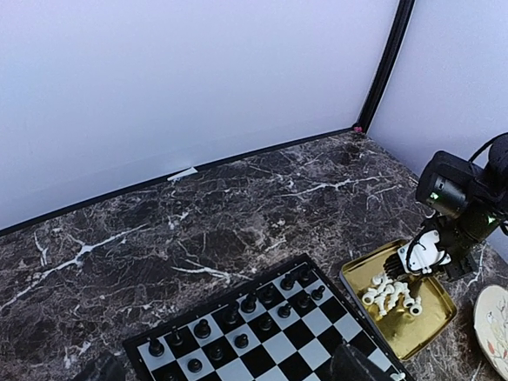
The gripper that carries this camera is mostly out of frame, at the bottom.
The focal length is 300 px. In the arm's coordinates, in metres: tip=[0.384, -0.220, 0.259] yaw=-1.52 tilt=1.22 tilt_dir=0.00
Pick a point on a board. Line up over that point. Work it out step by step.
Board: pixel (277, 376)
Spot straight below the gripper: below the picture
Gap right in the picture ≈ 0.087 m
Gap up in the picture ≈ 0.054 m
Picture right, in the arm's axes = (cos(yaw), sin(yaw)) = (cos(-1.52), sin(-1.52)) = (0.051, -0.999)
Picture up, in the arm's axes = (-sin(yaw), cos(yaw)) = (0.999, 0.051)
Move = gap right × picture right + gap up × picture up = 0.087 × (0.051, -0.999) + 0.054 × (0.999, 0.051) = (0.058, -0.084) m
New position = tip + move = (0.384, -0.220) + (0.058, -0.084) = (0.442, -0.304) m
Distance to move = √(0.058² + (-0.084)²) = 0.102 m
Lined up to begin with (within 0.02 m)? 0.102 ≥ 0.02, so no
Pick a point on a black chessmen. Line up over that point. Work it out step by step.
Black chessmen: pixel (201, 330)
Spot straight below the gripper: below the picture
Gap right in the picture ≈ 0.000 m
Gap up in the picture ≈ 0.105 m
Picture right, in the arm's axes = (cos(yaw), sin(yaw)) = (cos(-1.52), sin(-1.52)) = (0.051, -0.999)
Picture up, in the arm's axes = (-sin(yaw), cos(yaw)) = (0.999, 0.051)
Move = gap right × picture right + gap up × picture up = 0.000 × (0.051, -0.999) + 0.105 × (0.999, 0.051) = (0.105, 0.005) m
New position = tip + move = (0.384, -0.220) + (0.105, 0.005) = (0.489, -0.215) m
Distance to move = √(0.105² + 0.005²) = 0.105 m
Lined up to begin with (within 0.02 m)? 0.105 ≥ 0.02, so no
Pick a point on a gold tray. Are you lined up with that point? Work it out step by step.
Gold tray: pixel (406, 332)
Spot straight below the gripper: below the picture
Gap right in the picture ≈ 0.299 m
Gap up in the picture ≈ 0.101 m
Picture right, in the arm's axes = (cos(yaw), sin(yaw)) = (cos(-1.52), sin(-1.52)) = (0.051, -0.999)
Picture up, in the arm's axes = (-sin(yaw), cos(yaw)) = (0.999, 0.051)
Move = gap right × picture right + gap up × picture up = 0.299 × (0.051, -0.999) + 0.101 × (0.999, 0.051) = (0.116, -0.294) m
New position = tip + move = (0.384, -0.220) + (0.116, -0.294) = (0.500, -0.514) m
Distance to move = √(0.116² + (-0.294)²) = 0.316 m
Lined up (within 0.02 m)? 0.316 ≥ 0.02, so no
